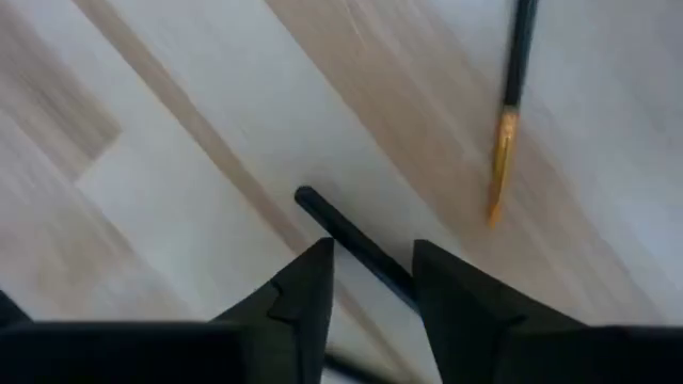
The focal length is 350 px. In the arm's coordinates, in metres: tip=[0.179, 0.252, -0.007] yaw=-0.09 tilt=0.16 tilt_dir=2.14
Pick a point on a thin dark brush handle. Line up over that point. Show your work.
Thin dark brush handle: pixel (352, 244)
Where the gripper would land: (375, 250)
Error right in the image: about -0.007 m
Error up in the image: about 0.001 m
Image right, in the arm's axes = (cos(yaw), sin(yaw)) = (cos(-0.09), sin(-0.09)) = (0.996, -0.090)
Image up, in the arm's axes = (-sin(yaw), cos(yaw)) = (0.090, 0.996)
Move = error right * image right + error up * image up = -0.007 * (0.996, -0.090) + 0.001 * (0.090, 0.996) = (-0.007, 0.002) m
New position = tip + move = (0.179, 0.252) + (-0.007, 0.002) = (0.172, 0.254) m
Length of the move = sqrt((-0.007)^2 + 0.002^2) = 0.007 m
Lined up before moving (within 0.02 m)? 0.007 < 0.02, so yes
